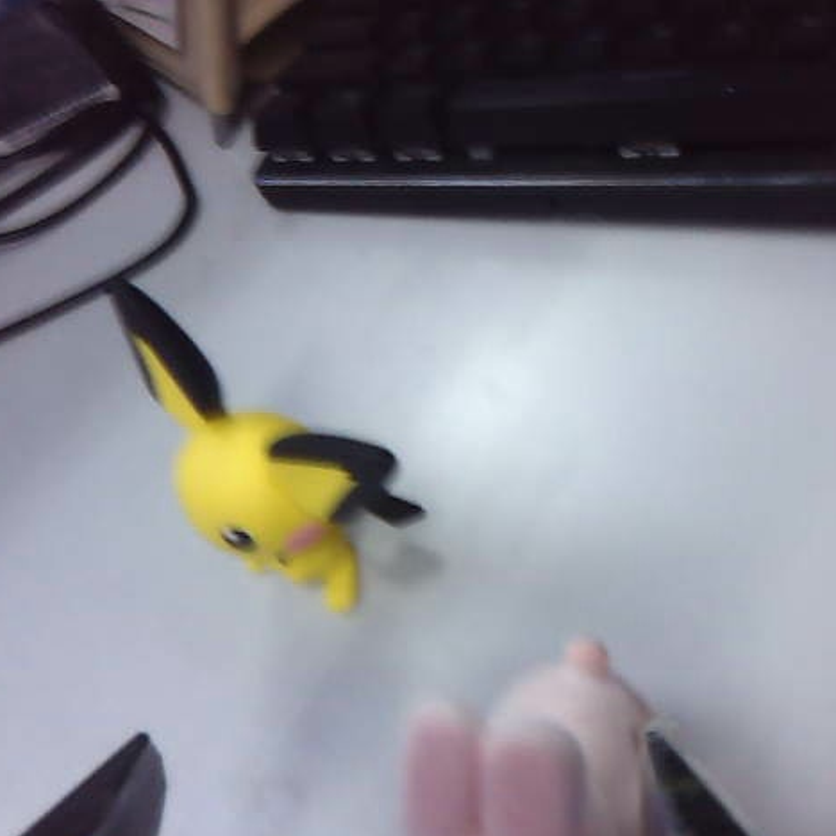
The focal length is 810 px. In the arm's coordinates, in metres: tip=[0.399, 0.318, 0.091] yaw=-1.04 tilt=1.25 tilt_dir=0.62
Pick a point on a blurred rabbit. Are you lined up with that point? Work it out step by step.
Blurred rabbit: pixel (545, 769)
Spot straight below the gripper: (398, 740)
Offset right in the picture ≈ 0.017 m
Offset up in the picture ≈ -0.004 m
Picture right, in the arm's axes = (cos(yaw), sin(yaw)) = (cos(-1.04), sin(-1.04)) = (0.506, -0.862)
Picture up, in the arm's axes = (-sin(yaw), cos(yaw)) = (0.862, 0.506)
Move = offset right * picture right + offset up * picture up = 0.017 * (0.506, -0.862) + (-0.004) * (0.862, 0.506) = (0.005, -0.017) m
Goal = tip + move = (0.399, 0.318) + (0.005, -0.017) = (0.404, 0.301) m
Length of the move = sqrt(0.005^2 + (-0.017)^2) = 0.018 m
Lined up (within 0.02 m)? 0.018 < 0.02, so yes
